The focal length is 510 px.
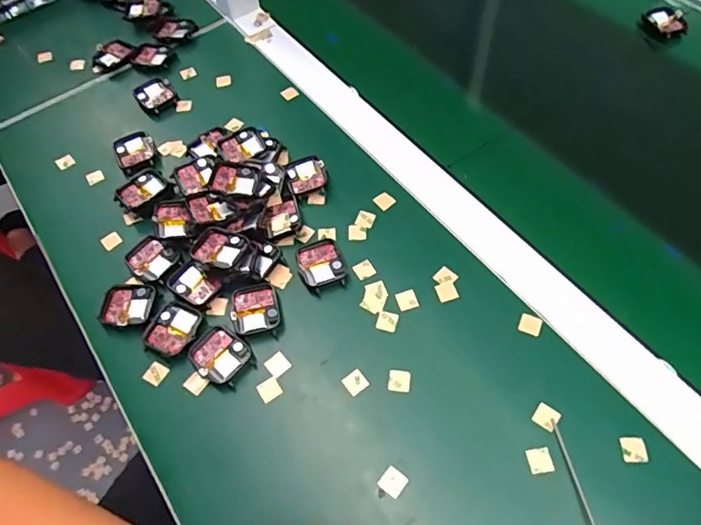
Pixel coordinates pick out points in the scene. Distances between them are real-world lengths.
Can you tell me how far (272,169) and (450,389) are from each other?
254 millimetres

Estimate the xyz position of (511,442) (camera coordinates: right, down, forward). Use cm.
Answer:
(11.2, 12.5, 35.7)

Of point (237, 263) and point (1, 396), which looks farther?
point (1, 396)

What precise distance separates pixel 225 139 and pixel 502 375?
332mm

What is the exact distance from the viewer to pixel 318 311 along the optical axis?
419mm

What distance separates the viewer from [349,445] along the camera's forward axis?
365 mm

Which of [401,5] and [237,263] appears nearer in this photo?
[237,263]

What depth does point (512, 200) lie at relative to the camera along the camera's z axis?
0.47m

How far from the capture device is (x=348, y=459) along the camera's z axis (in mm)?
360

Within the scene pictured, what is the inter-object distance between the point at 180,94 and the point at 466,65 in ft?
2.18

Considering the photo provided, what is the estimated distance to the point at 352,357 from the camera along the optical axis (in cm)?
39.7

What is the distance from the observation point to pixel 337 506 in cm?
34.4

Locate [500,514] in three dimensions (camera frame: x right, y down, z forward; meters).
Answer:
(0.098, 0.165, 0.337)

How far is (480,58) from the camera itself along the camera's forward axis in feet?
3.24

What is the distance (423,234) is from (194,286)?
0.20 meters

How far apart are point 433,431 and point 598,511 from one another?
0.373 feet

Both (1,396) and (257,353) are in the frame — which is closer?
(257,353)

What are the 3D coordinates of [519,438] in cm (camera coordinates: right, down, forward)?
(11.8, 12.3, 35.8)

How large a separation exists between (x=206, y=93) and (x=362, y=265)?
0.28 meters

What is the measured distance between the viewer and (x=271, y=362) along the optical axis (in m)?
0.40

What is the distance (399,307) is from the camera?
417mm

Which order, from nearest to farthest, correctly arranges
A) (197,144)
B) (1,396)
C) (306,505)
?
(306,505) → (197,144) → (1,396)

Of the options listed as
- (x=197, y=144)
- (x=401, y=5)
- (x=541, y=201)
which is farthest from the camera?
(x=401, y=5)
